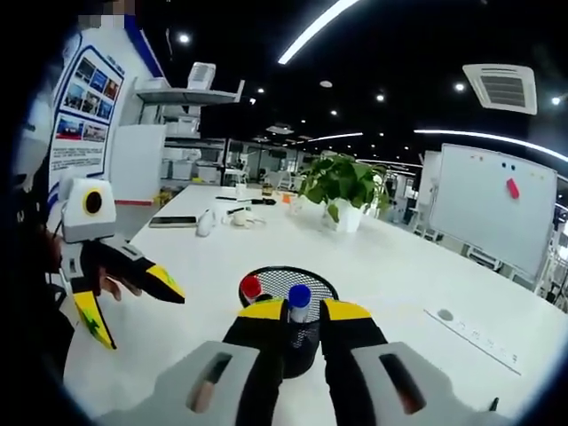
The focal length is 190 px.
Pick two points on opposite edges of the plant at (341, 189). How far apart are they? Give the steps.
Real size ~ 34.4 cm
Opposite edges: (305, 178), (387, 203)
Size in the image = sqrt((387 - 305)**2 + (203 - 178)**2) = 86 px
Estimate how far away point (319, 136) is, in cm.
476.8
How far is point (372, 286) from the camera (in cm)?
36.3
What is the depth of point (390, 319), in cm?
25.3
